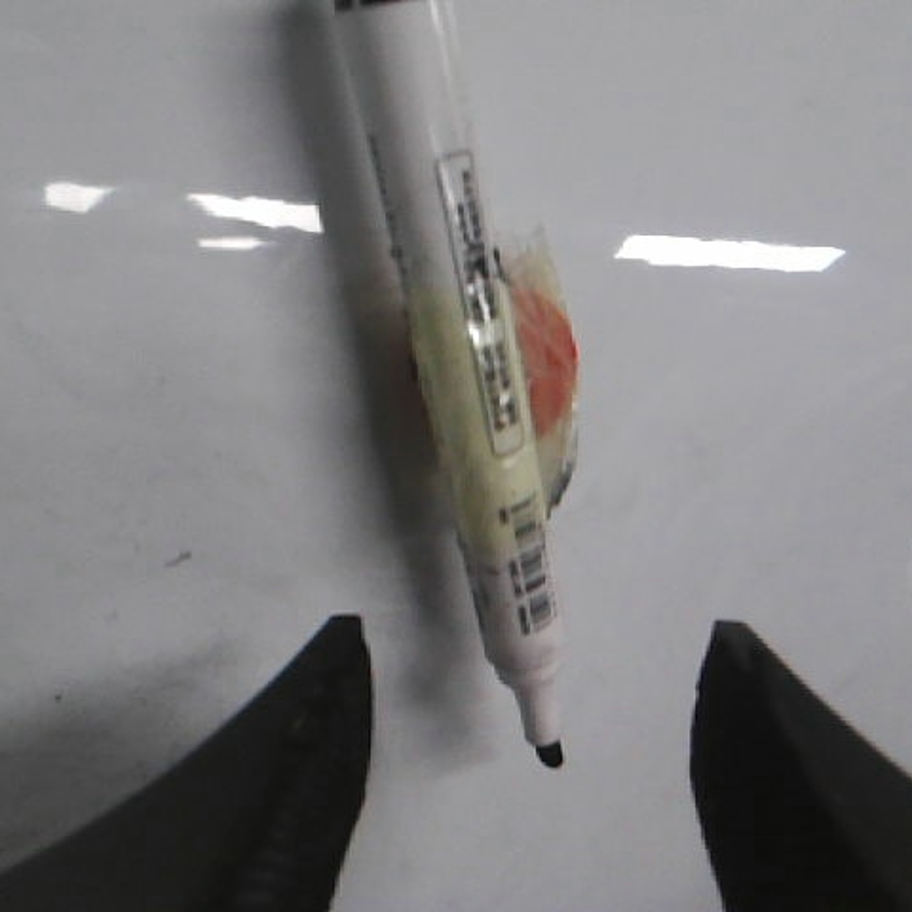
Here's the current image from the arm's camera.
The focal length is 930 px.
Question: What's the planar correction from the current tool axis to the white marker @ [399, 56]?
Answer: 18 millimetres to the left, 73 millimetres up

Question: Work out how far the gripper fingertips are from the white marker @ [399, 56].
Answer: around 82 millimetres

